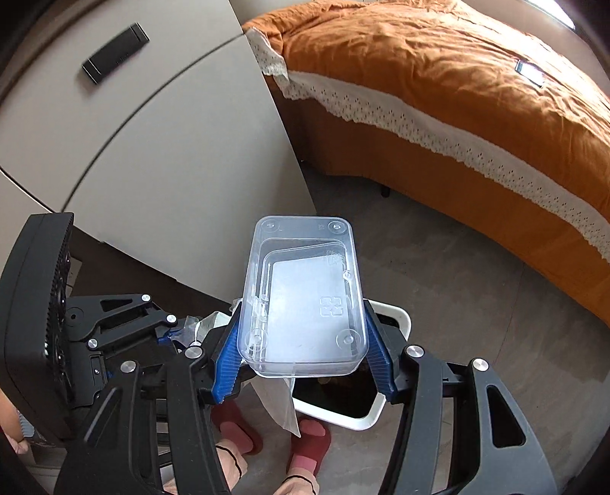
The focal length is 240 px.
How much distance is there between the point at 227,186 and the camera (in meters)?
0.346

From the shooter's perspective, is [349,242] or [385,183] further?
[385,183]

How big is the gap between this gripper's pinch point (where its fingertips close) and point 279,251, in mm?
40

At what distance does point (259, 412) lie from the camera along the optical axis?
0.565 m

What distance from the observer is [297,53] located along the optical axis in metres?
0.371

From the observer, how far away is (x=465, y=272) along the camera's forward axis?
23.10 inches

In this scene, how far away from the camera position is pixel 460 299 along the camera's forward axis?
1.841ft

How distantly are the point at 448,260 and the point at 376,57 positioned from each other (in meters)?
0.583

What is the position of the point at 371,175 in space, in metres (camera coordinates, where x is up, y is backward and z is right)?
(0.210, -0.612, 0.188)

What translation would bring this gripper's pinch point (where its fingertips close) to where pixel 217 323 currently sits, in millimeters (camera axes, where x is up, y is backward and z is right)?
(-14, -18, -61)

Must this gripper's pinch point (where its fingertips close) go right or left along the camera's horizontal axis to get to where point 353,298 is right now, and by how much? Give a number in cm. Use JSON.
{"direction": "right", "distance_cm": 2.0}

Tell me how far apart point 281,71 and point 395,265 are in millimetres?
595

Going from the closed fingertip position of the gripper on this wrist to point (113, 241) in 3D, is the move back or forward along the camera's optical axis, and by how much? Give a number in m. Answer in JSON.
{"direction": "forward", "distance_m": 0.085}

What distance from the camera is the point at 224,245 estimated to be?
1.310 ft

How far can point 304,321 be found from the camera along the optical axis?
0.311 feet

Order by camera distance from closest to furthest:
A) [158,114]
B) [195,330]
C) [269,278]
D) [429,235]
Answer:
1. [269,278]
2. [195,330]
3. [158,114]
4. [429,235]

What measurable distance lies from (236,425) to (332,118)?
33.53 inches

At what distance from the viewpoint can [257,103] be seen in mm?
306

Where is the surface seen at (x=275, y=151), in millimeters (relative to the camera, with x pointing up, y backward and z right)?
(180, -399, -52)

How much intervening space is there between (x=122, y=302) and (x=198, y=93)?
0.822ft

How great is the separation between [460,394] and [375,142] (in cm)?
51.7

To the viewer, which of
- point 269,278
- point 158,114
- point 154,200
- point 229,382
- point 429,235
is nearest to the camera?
point 229,382

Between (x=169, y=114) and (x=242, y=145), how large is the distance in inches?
5.44

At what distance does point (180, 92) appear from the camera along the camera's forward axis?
20.1cm

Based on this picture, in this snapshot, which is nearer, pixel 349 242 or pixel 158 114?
pixel 349 242

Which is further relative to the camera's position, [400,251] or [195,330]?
[400,251]

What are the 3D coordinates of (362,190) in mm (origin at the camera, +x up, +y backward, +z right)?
(209, -787, 205)
